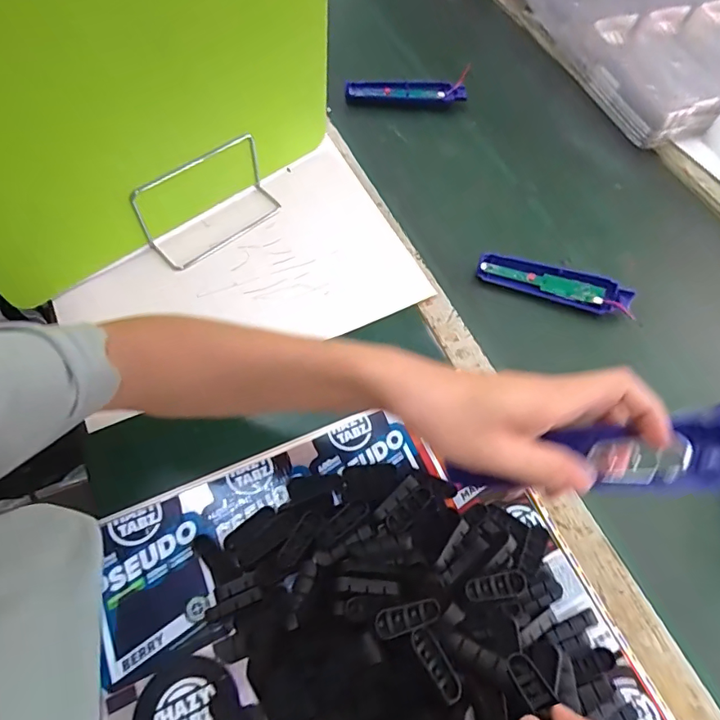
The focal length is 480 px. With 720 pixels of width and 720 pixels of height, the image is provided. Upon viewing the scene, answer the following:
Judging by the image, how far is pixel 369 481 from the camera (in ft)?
1.34

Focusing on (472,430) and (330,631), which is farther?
(330,631)

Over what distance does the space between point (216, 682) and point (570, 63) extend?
920mm

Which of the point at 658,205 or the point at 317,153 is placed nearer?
the point at 317,153

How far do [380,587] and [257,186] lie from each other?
46.0cm

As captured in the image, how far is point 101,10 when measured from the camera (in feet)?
0.93

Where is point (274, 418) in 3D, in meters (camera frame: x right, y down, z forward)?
(-0.095, 0.065, 0.530)

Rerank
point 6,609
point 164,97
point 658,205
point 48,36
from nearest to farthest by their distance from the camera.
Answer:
point 48,36
point 6,609
point 164,97
point 658,205

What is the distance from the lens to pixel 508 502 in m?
0.42

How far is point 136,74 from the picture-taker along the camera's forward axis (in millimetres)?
376

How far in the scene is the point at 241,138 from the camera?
0.51m

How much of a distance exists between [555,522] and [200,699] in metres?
0.31

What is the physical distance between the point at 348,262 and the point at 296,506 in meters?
0.27

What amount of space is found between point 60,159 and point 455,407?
35.6 cm

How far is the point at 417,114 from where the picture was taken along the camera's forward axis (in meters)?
0.69

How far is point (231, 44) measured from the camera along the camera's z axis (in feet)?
1.15

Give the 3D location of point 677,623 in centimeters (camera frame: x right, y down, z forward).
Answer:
(30.5, 25.3, 45.9)

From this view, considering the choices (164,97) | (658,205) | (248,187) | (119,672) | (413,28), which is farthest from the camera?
(413,28)

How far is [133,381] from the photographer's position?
33.2 cm

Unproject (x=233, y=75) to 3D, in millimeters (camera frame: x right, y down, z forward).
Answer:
(-106, -239, 401)

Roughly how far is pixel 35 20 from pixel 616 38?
0.80 metres

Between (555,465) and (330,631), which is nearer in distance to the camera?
(555,465)

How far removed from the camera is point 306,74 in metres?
0.47
